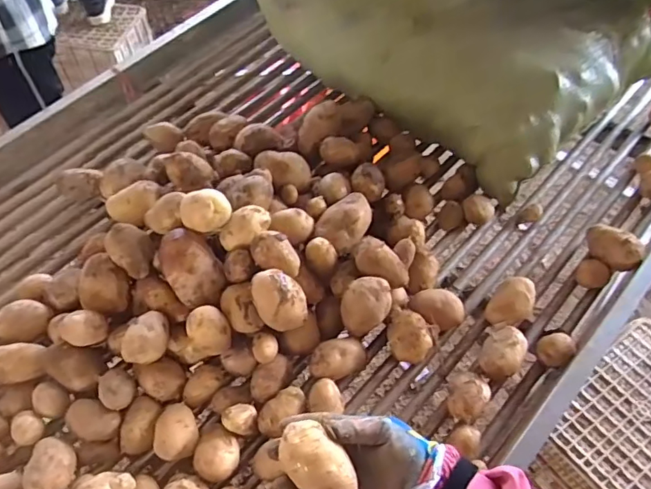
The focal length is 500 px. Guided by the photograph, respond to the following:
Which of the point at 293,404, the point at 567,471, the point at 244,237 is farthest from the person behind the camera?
the point at 567,471

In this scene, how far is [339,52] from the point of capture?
3.358 ft

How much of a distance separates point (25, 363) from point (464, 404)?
59.3 centimetres

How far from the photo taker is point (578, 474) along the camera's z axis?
1.13 m

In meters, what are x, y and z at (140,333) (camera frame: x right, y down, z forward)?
(-0.245, 0.122, 0.649)

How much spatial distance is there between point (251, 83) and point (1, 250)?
59.1cm

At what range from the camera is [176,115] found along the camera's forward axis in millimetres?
1093

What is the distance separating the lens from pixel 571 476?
115.7cm

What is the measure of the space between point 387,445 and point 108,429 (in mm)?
395

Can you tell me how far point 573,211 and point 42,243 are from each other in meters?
0.93

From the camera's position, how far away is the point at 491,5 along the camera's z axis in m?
0.94

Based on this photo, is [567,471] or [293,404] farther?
[567,471]

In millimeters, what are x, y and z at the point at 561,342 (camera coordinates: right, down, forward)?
(330, 140, 681)

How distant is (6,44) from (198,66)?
1.699ft

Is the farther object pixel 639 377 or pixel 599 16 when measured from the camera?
pixel 639 377

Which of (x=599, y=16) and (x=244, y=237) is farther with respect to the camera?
(x=599, y=16)

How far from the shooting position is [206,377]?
2.172ft

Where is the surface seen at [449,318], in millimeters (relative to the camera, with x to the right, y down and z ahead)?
(180, 111, 710)

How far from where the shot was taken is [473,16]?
0.91 meters

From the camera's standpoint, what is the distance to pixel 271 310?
2.088ft

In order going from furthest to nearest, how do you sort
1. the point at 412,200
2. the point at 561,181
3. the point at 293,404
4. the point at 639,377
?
1. the point at 639,377
2. the point at 561,181
3. the point at 412,200
4. the point at 293,404

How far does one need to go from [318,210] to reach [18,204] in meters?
0.56

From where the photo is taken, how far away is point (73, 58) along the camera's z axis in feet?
7.82
